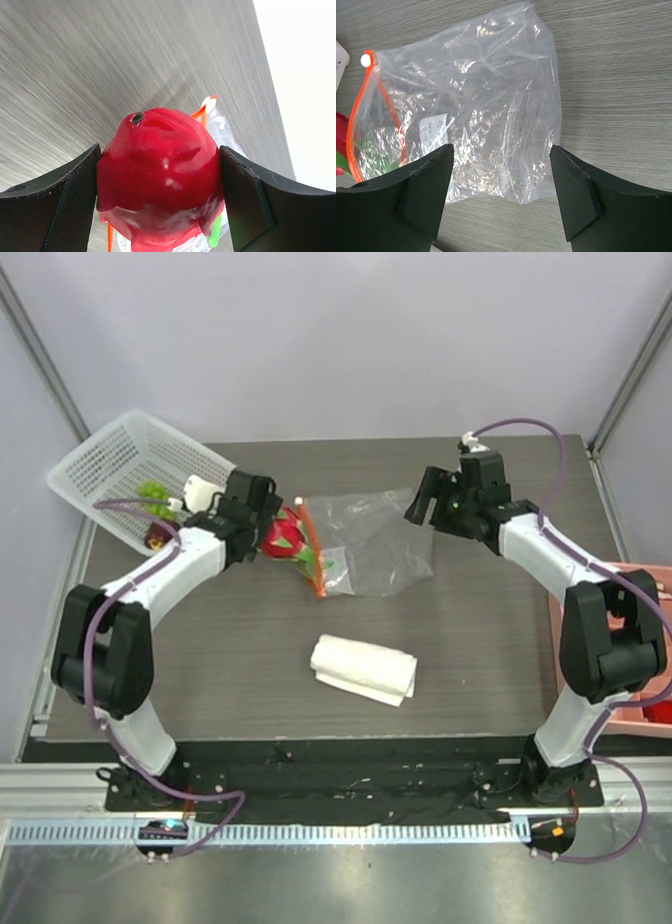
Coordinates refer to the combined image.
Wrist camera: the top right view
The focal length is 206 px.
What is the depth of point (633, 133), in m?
0.21
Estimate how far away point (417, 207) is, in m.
0.09
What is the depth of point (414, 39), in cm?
33.3
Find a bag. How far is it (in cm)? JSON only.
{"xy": [473, 116], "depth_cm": 28.0}
